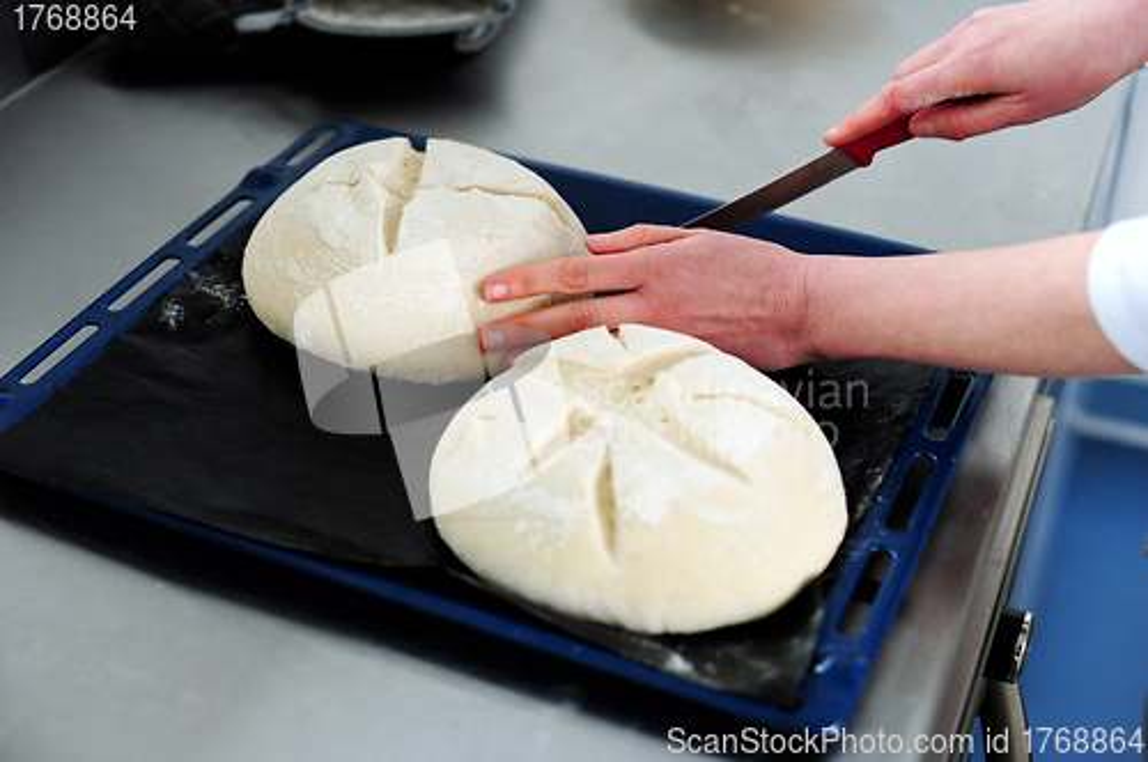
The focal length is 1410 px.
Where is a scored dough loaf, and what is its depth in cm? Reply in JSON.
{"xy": [641, 483], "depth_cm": 72.4}
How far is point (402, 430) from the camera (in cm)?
83.4
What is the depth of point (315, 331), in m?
0.859
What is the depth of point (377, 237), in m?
0.854
